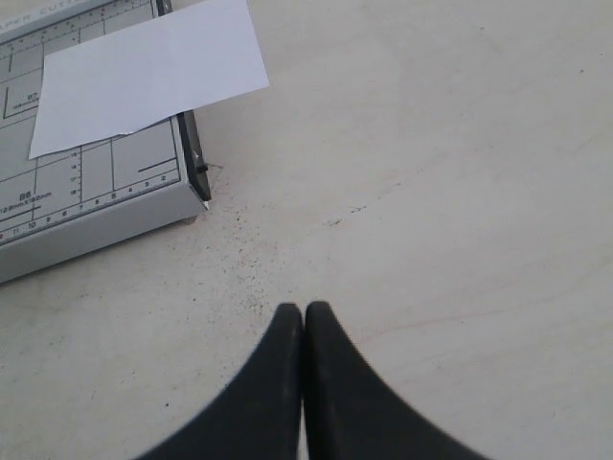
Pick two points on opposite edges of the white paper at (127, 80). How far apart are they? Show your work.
Actual size ≈ 15.8 cm
Endpoints: (38, 111), (255, 37)
Size in pixels = sqrt((255 - 38)^2 + (111 - 37)^2) = 229 px
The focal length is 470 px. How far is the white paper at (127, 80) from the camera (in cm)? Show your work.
Distance = focal length * actual size / size in pixels = 470 * 15.8 / 229 = 32.4 cm
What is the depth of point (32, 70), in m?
0.357
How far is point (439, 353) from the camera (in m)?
0.228
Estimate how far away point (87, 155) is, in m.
0.298
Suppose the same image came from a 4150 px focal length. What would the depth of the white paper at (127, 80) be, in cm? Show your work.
Distance = focal length * actual size / size in pixels = 4150 * 15.8 / 229 = 286.3 cm
